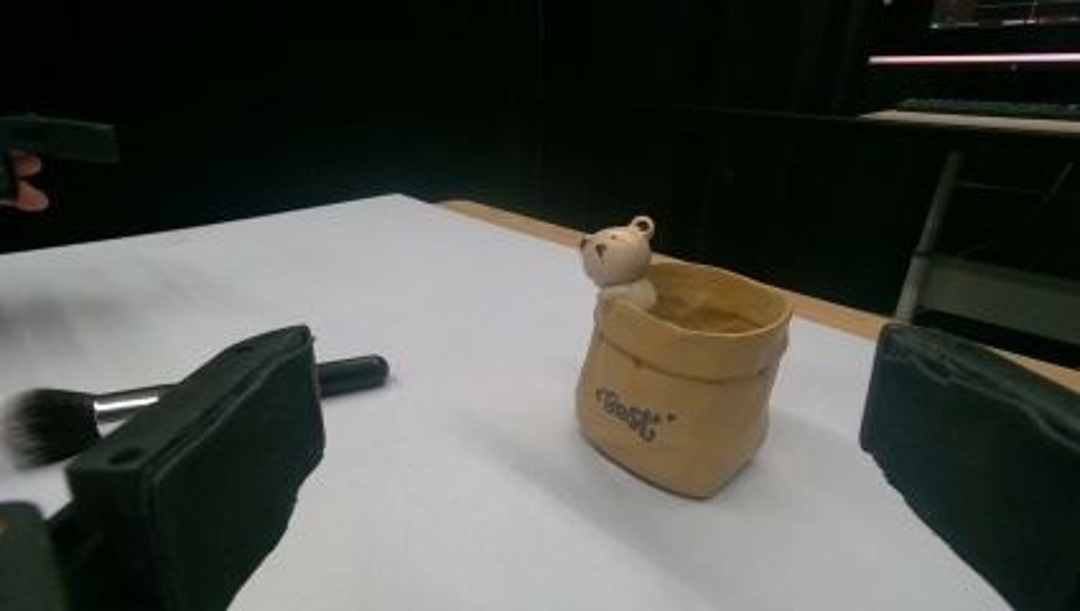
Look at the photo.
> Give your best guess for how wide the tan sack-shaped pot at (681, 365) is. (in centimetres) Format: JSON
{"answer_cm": 7.5}
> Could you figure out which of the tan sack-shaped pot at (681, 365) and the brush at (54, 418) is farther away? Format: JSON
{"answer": "brush"}
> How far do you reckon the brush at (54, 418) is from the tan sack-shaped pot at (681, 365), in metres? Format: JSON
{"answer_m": 0.266}
